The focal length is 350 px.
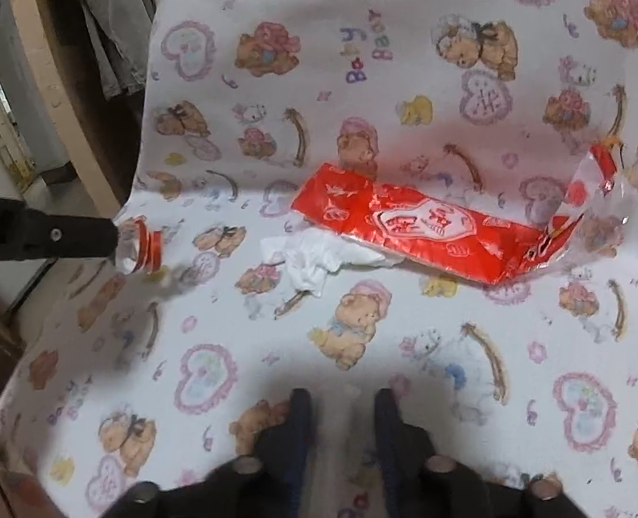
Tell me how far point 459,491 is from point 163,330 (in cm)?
15.9

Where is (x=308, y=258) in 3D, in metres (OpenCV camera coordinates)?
(-0.005, 0.000, 0.176)

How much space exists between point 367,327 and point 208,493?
103 millimetres

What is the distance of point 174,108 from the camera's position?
18.1 centimetres

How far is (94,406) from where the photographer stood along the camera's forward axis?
14.0cm

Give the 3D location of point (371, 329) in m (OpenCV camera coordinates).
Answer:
(0.023, 0.031, 0.149)

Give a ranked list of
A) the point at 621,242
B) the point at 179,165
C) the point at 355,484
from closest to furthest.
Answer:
the point at 355,484, the point at 621,242, the point at 179,165

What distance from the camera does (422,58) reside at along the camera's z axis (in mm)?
138

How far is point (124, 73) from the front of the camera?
0.516 metres

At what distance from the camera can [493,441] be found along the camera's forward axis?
0.103 metres

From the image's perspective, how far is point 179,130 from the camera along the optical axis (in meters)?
0.196

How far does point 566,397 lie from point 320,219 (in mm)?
138

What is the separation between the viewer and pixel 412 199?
0.184 m

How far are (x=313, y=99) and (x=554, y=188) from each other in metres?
0.138

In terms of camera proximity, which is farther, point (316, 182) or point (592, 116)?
point (316, 182)

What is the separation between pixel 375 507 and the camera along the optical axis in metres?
0.095

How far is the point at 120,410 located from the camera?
0.137m

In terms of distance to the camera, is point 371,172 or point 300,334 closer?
point 300,334

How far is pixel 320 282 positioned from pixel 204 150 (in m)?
0.120

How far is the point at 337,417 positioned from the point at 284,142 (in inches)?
5.79

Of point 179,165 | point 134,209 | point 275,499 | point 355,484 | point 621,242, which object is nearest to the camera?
point 275,499

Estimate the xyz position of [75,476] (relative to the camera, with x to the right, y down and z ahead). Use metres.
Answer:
(-0.121, 0.098, 0.112)
